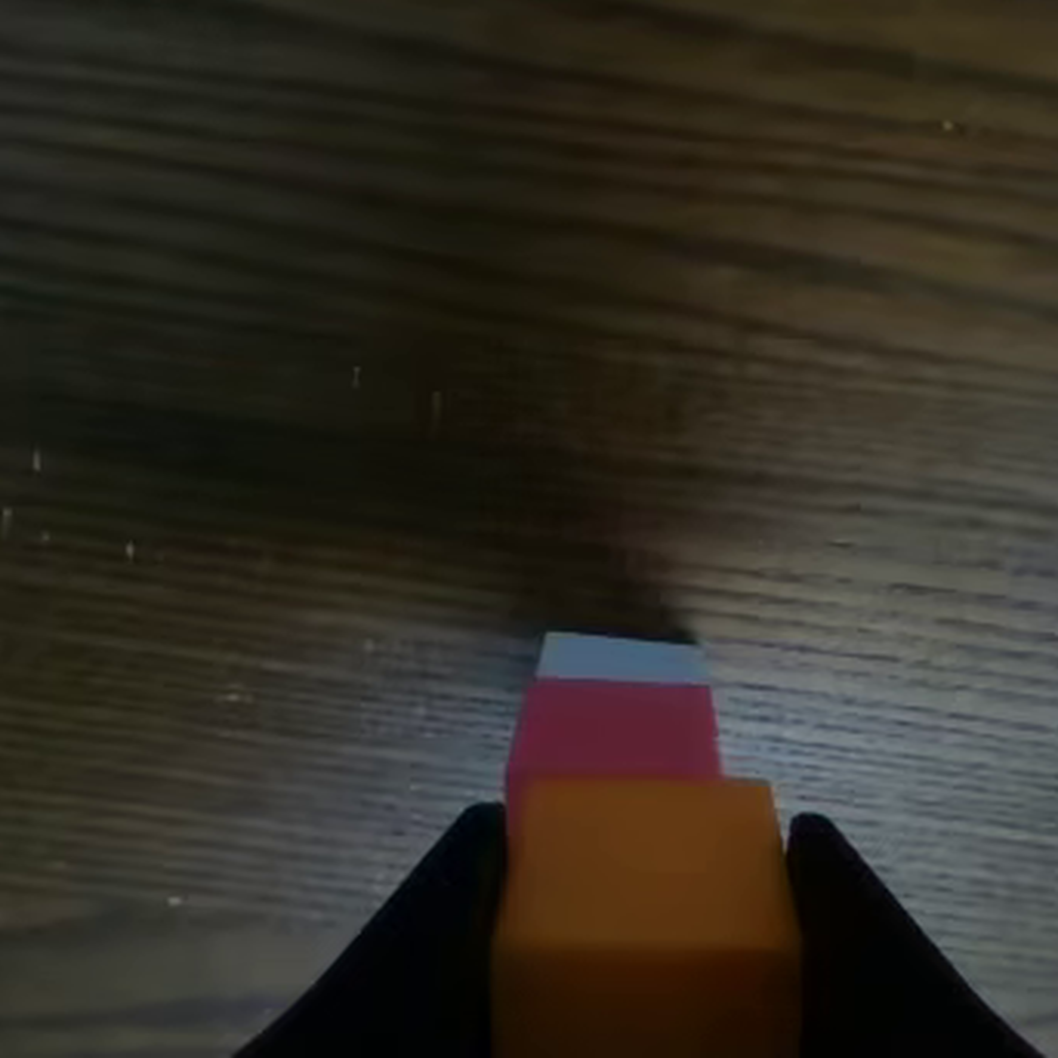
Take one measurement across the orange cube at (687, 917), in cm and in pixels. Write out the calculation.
True size ≈ 2.4 cm
Edges: (501, 917), (794, 917)
Apparent size = 794 - 501 = 293 px
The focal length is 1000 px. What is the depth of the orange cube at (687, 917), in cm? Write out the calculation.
Depth = focal length × true size / apparent size = 1000 × 2.4 / 293 = 8.2 cm
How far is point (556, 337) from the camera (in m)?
0.156
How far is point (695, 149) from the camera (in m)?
0.150
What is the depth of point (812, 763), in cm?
17.3
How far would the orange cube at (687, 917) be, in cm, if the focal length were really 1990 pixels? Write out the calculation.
Depth = focal length × true size / apparent size = 1990 × 2.4 / 293 = 16.3 cm
